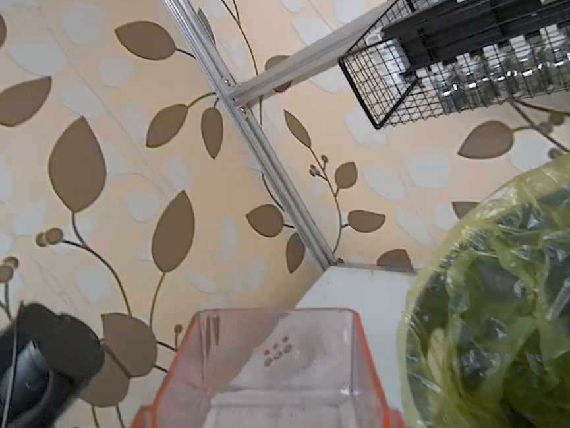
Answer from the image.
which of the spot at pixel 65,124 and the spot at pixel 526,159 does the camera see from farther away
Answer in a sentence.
My answer is the spot at pixel 65,124.
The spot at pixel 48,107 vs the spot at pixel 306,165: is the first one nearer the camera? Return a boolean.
True
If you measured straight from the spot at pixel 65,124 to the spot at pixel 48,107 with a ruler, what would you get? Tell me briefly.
Just about 3.8cm.
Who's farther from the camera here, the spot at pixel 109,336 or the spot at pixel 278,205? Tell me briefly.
The spot at pixel 278,205.
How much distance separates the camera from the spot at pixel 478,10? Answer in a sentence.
It's roughly 36.9cm from the lens.
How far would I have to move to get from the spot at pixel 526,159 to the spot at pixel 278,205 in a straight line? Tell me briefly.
Around 54.6cm.
